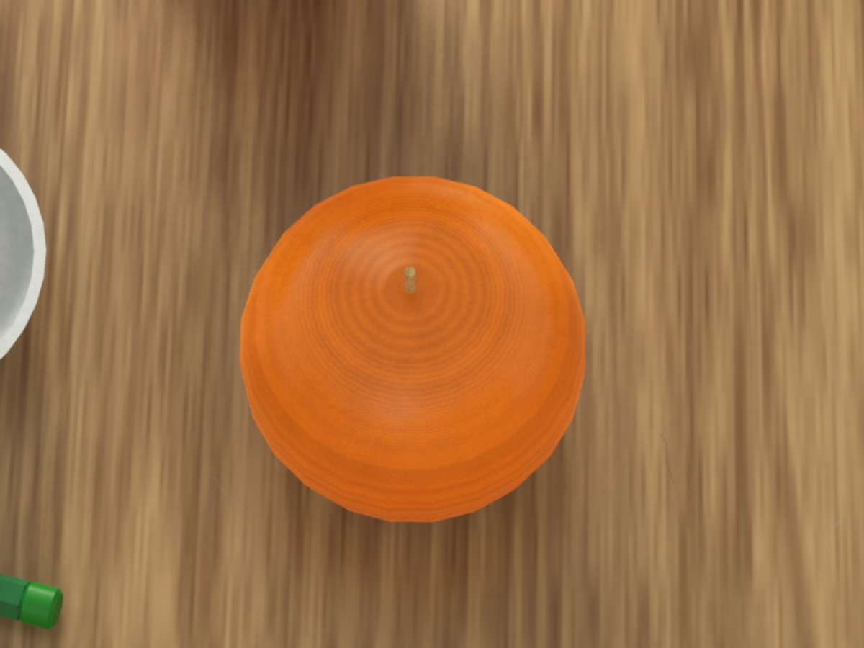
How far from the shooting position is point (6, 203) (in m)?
0.849

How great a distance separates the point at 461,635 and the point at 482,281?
0.099 m

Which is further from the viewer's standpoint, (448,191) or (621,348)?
(621,348)

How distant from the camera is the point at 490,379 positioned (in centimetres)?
77.0

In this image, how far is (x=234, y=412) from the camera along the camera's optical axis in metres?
0.842

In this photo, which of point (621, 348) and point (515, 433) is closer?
point (515, 433)

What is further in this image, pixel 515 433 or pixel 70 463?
pixel 70 463

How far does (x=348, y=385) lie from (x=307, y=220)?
47 millimetres

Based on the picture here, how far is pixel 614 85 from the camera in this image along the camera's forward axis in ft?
2.870

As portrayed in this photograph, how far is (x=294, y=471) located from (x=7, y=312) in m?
0.094

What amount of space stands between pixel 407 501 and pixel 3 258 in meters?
0.136

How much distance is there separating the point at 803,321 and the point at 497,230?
10.6cm

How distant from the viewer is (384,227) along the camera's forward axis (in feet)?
2.554

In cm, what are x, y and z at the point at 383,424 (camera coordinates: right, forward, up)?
(-1.1, 76.9, -2.3)

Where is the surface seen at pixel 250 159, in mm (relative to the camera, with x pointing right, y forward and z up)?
(-47, 868, 43)

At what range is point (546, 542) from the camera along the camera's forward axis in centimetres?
82.8

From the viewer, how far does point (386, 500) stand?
30.88 inches

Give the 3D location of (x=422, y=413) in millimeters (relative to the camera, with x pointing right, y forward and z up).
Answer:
(-2, 767, -21)

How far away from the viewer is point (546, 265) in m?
0.788

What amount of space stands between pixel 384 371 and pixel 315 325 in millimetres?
20

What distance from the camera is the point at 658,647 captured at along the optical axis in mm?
818
